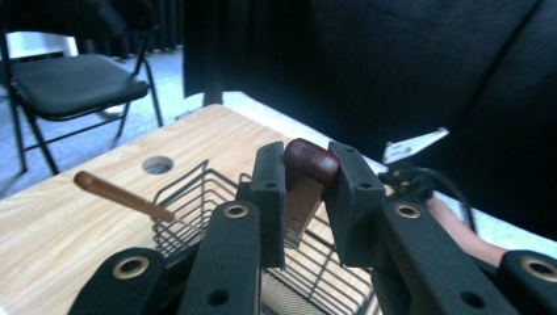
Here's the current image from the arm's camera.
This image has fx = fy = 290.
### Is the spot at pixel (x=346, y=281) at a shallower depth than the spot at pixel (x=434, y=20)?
yes

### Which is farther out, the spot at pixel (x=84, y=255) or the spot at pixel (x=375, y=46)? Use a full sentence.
Of the spot at pixel (x=84, y=255) and the spot at pixel (x=375, y=46), the one sitting further away is the spot at pixel (x=375, y=46).

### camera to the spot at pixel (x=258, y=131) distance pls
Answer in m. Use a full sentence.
From the viewpoint of this photo, the spot at pixel (x=258, y=131) is 0.62 m away.

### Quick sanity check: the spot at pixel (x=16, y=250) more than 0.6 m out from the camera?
no

